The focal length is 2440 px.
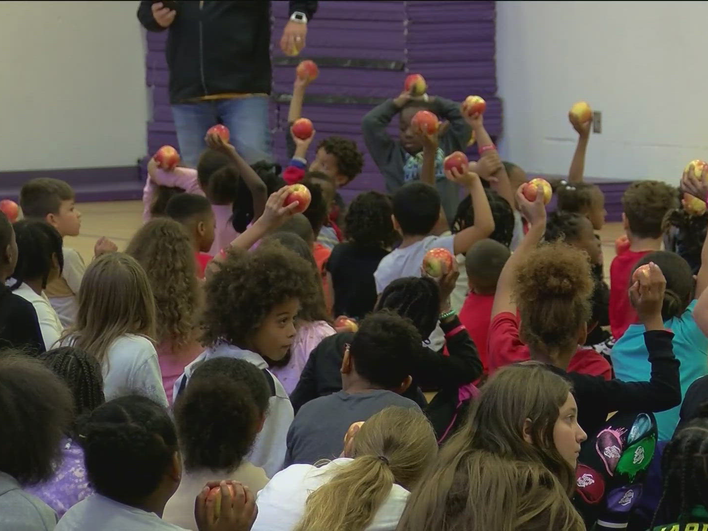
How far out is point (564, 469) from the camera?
5.20m

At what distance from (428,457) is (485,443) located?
21 centimetres

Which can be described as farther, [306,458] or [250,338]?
[250,338]

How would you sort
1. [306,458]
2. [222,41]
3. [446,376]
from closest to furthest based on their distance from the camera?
[306,458]
[446,376]
[222,41]

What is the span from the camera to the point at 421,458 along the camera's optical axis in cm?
504

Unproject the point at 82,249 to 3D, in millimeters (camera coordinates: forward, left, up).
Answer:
(20181, 2239, 132)

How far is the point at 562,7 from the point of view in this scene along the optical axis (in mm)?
23875

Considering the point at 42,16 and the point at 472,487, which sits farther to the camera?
the point at 42,16

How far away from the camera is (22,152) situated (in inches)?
1047

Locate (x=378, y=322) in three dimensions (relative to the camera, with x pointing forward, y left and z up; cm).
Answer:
(662, -7, -16)

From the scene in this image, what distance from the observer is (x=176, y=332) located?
8.14 metres

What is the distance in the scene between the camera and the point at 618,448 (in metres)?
6.37

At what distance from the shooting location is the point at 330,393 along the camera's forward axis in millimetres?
7178

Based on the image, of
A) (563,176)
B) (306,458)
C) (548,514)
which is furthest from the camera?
(563,176)

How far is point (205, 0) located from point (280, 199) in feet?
18.1

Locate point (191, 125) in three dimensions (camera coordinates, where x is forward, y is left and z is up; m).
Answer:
(14.67, 0.98, 0.84)

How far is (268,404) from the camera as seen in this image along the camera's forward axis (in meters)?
5.95

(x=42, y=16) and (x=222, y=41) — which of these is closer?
(x=222, y=41)

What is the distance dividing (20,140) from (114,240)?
6512mm

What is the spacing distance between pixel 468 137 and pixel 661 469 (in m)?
10.1

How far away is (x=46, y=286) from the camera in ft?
30.6

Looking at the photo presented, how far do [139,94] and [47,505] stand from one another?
23.3m

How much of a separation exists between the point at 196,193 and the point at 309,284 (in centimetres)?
419
